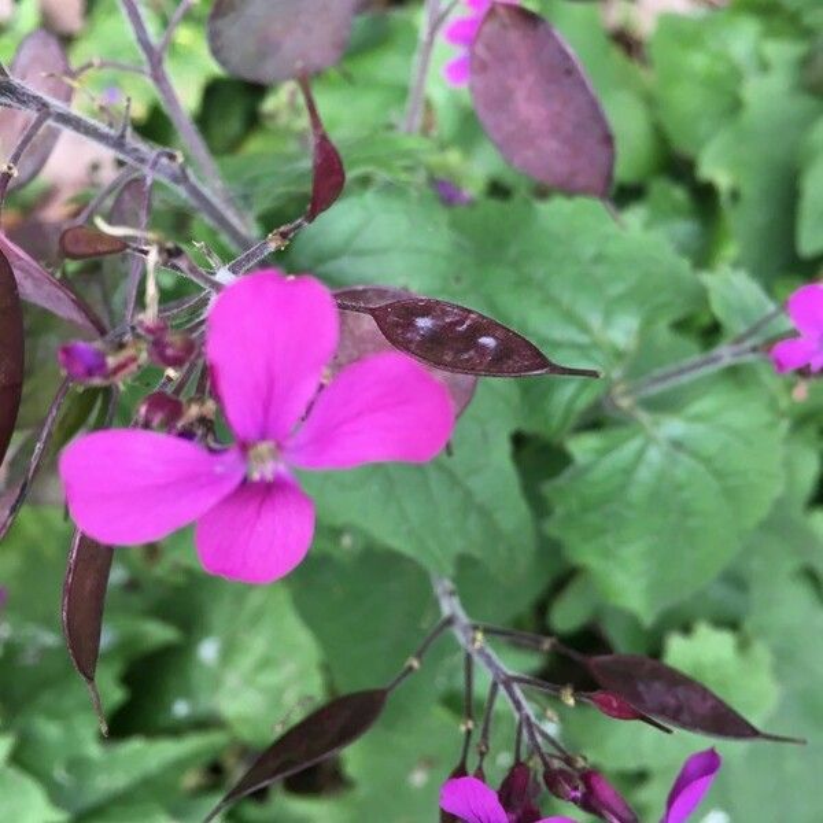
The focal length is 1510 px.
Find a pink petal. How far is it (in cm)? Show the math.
Position in the image: (143, 483)
Edges: (66, 488), (243, 475)
Span in the image = √((243 - 66)² + (488 - 475)²) = 177 px
Physical span ≈ 2.1 cm
Distance from the camera = focal length × physical span / span in the image = 1510 × 2.1 / 177 = 17.9 cm
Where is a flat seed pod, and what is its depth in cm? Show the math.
Position in the image: (462, 339)
Edges: (369, 312), (597, 375)
Span in the image = √((597 - 369)² + (375 - 312)²) = 237 px
Physical span ≈ 3.0 cm
Distance from the camera = focal length × physical span / span in the image = 1510 × 3.0 / 237 = 19.1 cm
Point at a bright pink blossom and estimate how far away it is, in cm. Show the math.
Position in the image: (265, 431)
Edges: (89, 535), (402, 354)
Span in the image = √((402 - 89)² + (535 - 354)²) = 362 px
Physical span ≈ 4.3 cm
Distance from the camera = focal length × physical span / span in the image = 1510 × 4.3 / 362 = 17.9 cm
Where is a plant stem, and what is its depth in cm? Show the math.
Position in the image: (493, 667)
Edges: (432, 579), (565, 759)
Span in the image = √((565 - 432)² + (759 - 579)²) = 224 px
Physical span ≈ 3.8 cm
Distance from the camera = focal length × physical span / span in the image = 1510 × 3.8 / 224 = 25.6 cm
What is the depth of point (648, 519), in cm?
34.1
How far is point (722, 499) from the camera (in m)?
0.338
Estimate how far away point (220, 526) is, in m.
0.187
